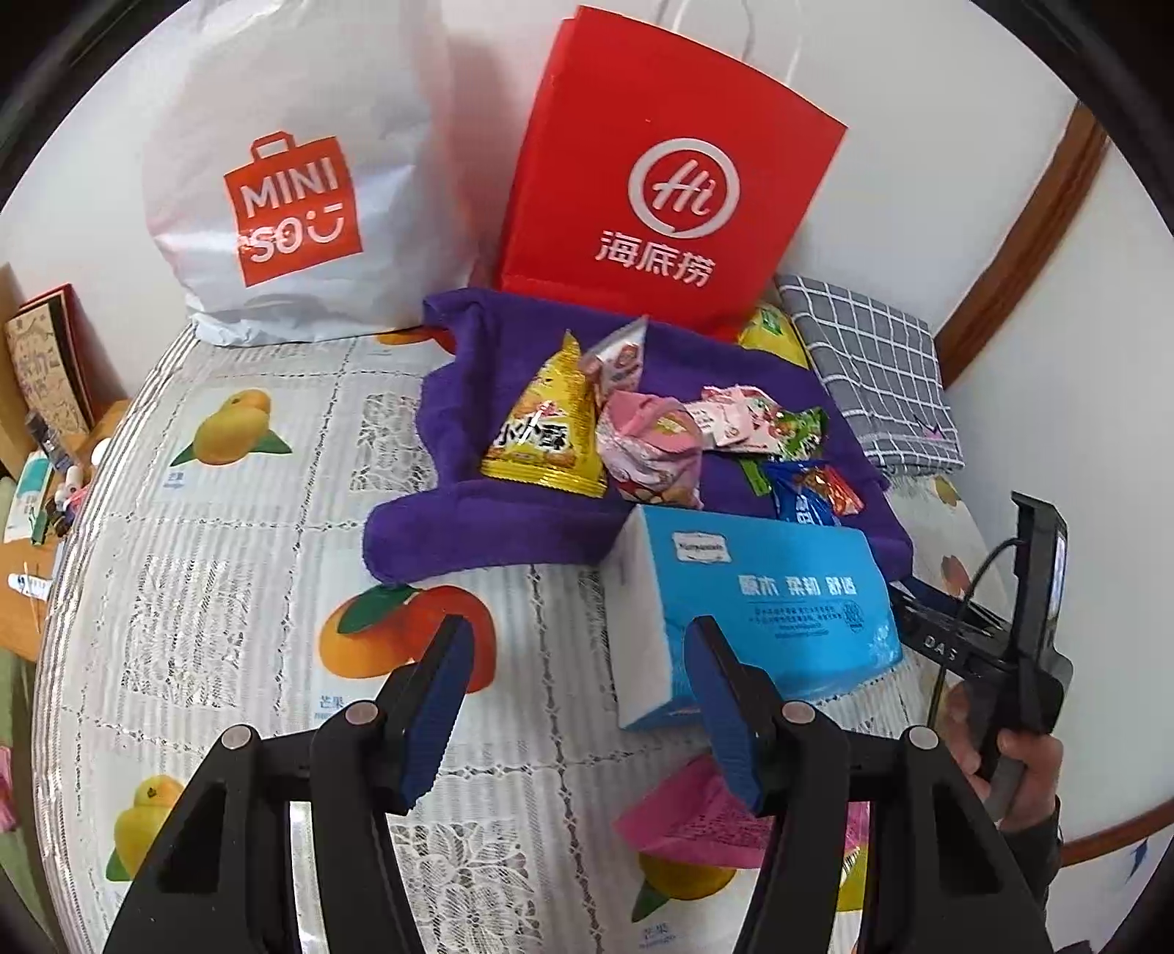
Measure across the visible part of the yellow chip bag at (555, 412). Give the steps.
True size ≈ 8.7 cm
Edges: (541, 486), (571, 334)
Size in pixels = √((571 − 541)² + (486 − 334)²) = 155 px
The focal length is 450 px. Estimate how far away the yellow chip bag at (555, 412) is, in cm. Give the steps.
Depth = focal length × true size / size in pixels = 450 × 8.7 / 155 = 25.3 cm
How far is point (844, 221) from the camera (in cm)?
37.8
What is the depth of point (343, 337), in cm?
29.5
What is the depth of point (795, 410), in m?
0.380
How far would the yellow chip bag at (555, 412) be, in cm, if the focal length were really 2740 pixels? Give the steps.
Depth = focal length × true size / size in pixels = 2740 × 8.7 / 155 = 153.8 cm
